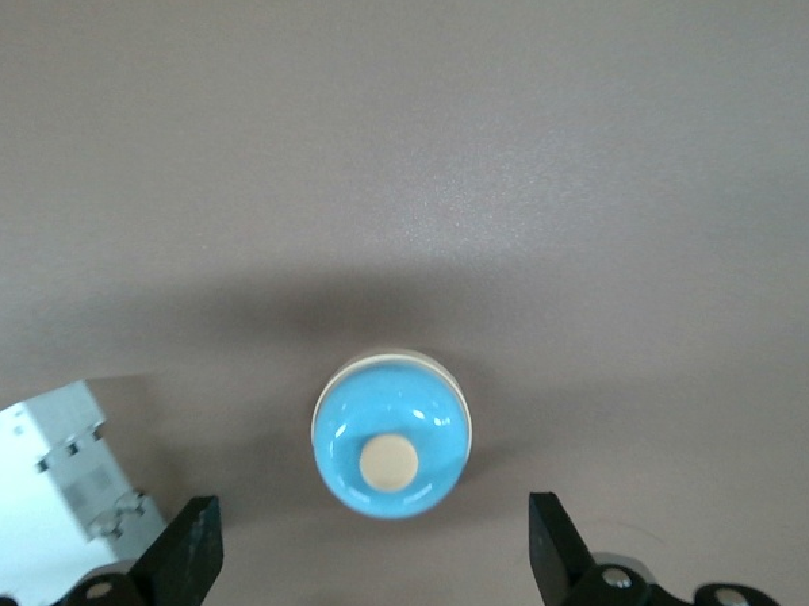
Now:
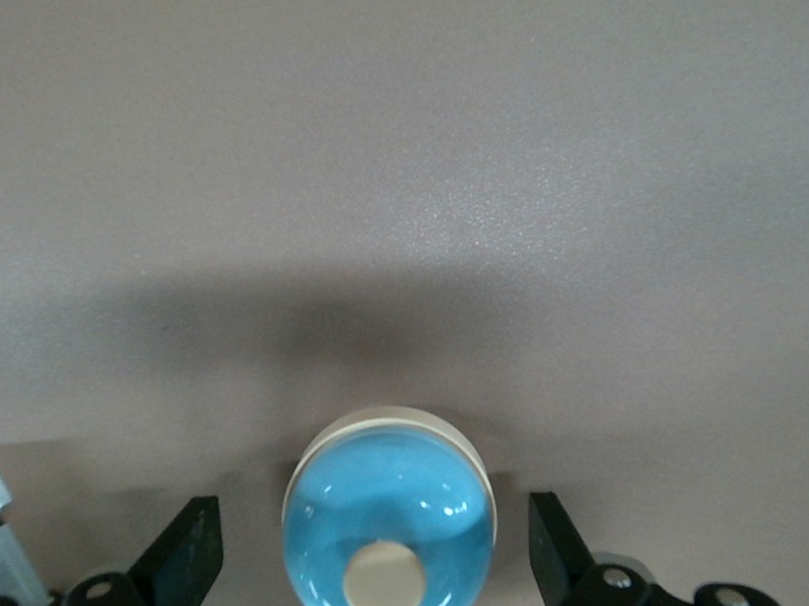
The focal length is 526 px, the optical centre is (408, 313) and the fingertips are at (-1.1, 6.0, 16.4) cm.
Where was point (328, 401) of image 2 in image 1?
[345, 345]
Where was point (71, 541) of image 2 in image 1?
[151, 450]
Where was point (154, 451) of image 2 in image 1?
[213, 382]
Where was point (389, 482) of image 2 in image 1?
[392, 399]
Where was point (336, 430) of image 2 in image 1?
[350, 365]
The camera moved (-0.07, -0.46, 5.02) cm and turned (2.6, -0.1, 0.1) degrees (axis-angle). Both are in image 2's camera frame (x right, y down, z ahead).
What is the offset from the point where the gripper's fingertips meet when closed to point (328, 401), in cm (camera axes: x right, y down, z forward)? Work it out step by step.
Same point in image 1: (345, 345)
Lens distortion: small
With the camera's turn undone = (345, 345) rotated by (-2.6, 0.1, -0.1) degrees = (346, 369)
Disparity in y = 369 − 401 = -32 px
Pixels from centre = 369 − 313 = 56 px
Depth = (focal length × move down − pixels from centre × move ahead) ÷ disparity = (526 × (-0.46) − 56 × 5.02) ÷ (-32) = (-241.96 − 281.12) ÷ (-32) = -523.08 ÷ (-32) = 16.3 cm
Right of the camera = (x − centre x) × depth ÷ focal length = (328 − 408) × 16.3 ÷ 526 = -2.5 cm
Down from the camera = (y − centre y) × depth ÷ focal length = (401 − 313) × 16.3 ÷ 526 = 2.7 cm
From the fingertips = (right, down, depth) − fingertips = (-2.5, 2.7, 16.3) − (-1.1, 6.0, 16.4) = (-1.4, -3.3, -0.1) cm
Between the fingers? no
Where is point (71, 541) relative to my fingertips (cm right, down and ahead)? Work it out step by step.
Same point in image 1: (151, 450)
Lens distortion: small
With the camera's turn undone = (151, 450) rotated by (-2.6, 0.1, -0.1) degrees = (149, 476)
Disparity in x = 149 − 71 = 78 px
Pixels from centre = 149 − 408 = -259 px
Depth = (focal length × move right − pixels from centre × move ahead) ÷ disparity = (526 × (-0.07) − (-259) × 5.02) ÷ 78 = (-36.82 − (-1300.18)) ÷ 78 = 1263.36 ÷ 78 = 16.2 cm
Right of the camera ≈ -10.6 cm
Down from the camera ≈ 7.1 cm
From the fingertips = (right, down, depth) − fingertips = (-10.6, 7.1, 16.2) − (-1.1, 6.0, 16.4) = (-9.5, 1.1, -0.2) cm
Between the fingers? no
